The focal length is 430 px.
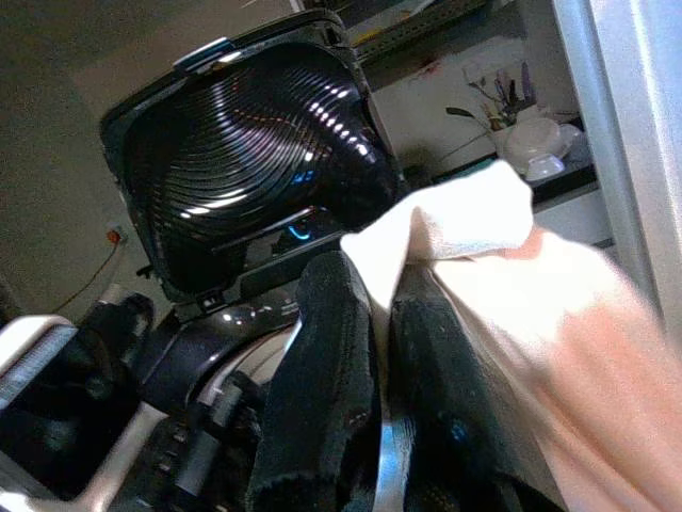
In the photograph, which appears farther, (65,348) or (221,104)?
(221,104)

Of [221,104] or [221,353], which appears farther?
[221,353]

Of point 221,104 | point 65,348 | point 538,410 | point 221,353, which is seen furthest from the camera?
point 221,353

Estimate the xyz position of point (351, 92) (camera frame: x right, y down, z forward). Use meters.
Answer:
(0.016, -0.241, 0.656)

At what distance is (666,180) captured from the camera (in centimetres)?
26.5

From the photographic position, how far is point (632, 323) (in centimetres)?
9.0

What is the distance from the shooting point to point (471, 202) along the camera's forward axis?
0.283 ft

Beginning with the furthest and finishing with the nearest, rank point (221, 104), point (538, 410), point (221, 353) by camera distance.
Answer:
point (221, 353)
point (221, 104)
point (538, 410)

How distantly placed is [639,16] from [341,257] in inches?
10.04

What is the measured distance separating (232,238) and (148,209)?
0.479 ft

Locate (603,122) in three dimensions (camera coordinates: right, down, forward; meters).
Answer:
(0.175, -0.086, 0.286)

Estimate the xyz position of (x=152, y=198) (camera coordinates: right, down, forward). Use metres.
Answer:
(-0.308, -0.085, 0.708)

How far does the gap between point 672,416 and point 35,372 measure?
0.159 meters

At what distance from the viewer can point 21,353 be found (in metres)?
0.121

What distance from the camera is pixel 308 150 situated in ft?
2.231

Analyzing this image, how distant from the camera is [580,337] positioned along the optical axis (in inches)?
3.45

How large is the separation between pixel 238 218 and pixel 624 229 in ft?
1.786

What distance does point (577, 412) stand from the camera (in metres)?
0.082

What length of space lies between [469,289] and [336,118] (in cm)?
61.2

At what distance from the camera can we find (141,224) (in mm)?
730

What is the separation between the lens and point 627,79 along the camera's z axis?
25.5 centimetres

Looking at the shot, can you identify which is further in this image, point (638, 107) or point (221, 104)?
point (221, 104)

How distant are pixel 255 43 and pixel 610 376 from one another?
672 mm
